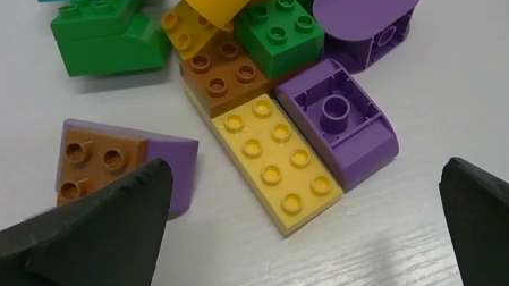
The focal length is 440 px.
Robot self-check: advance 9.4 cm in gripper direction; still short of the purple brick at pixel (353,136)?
No.
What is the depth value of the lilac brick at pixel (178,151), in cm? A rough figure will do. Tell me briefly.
Around 20 cm.
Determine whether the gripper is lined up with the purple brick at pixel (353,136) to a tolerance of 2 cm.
No.
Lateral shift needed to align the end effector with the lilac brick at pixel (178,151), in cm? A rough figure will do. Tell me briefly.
5 cm left, roughly.
